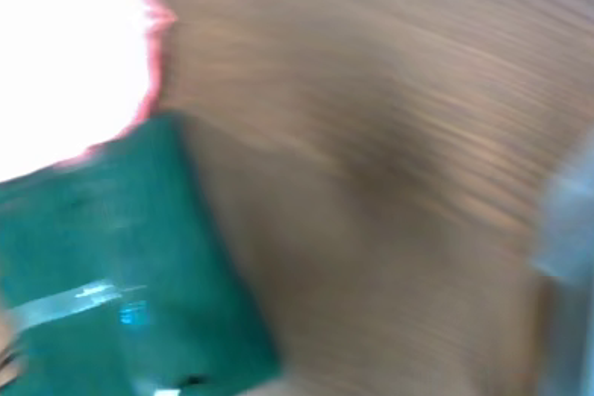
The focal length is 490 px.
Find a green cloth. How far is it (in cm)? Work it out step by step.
Position in the image: (99, 225)
Edge pixels: (22, 331), (223, 247)
Span in pixels = sqrt((223 - 22)^2 + (331 - 247)^2) = 218 px
Physical span ≈ 11.4 cm
Distance = focal length * physical span / span in pixels = 490 * 11.4 / 218 = 25.6 cm
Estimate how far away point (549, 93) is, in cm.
36.9
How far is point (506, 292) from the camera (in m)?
0.326
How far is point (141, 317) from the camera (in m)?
0.258
